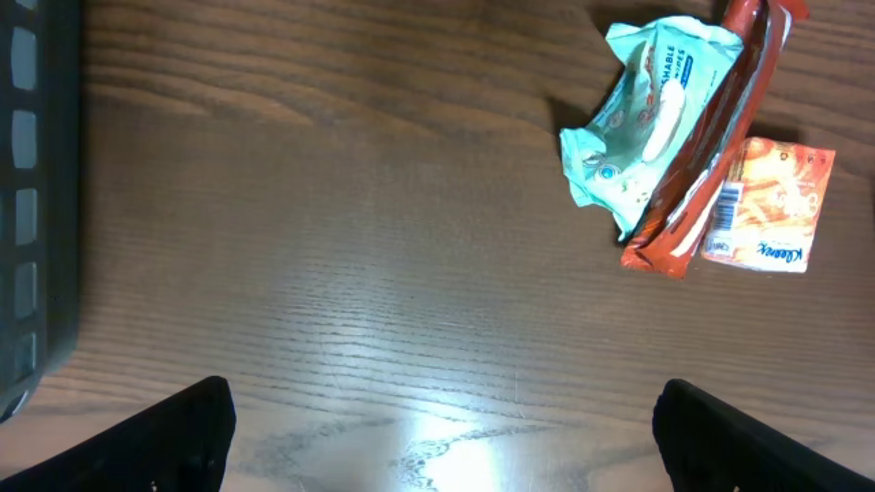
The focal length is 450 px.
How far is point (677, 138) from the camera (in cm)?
23.5
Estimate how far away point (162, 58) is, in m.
0.257
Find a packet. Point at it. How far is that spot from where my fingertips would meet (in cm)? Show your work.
Where the fingertips would meet: at (436, 404), depth: about 9.5 cm
Packet: at (770, 200), depth: about 25.0 cm
Ahead = object depth - fingertip depth = 25.0 - 9.5 = 15.5 cm
Right of the fingertips: about 18.8 cm
Down from the fingertips: about -6.0 cm
Distance = sqrt(ahead^2 + right^2 + down^2) = sqrt(15.5^2 + 18.8^2 + (-6.0)^2) = 25.1 cm
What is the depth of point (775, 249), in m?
0.254
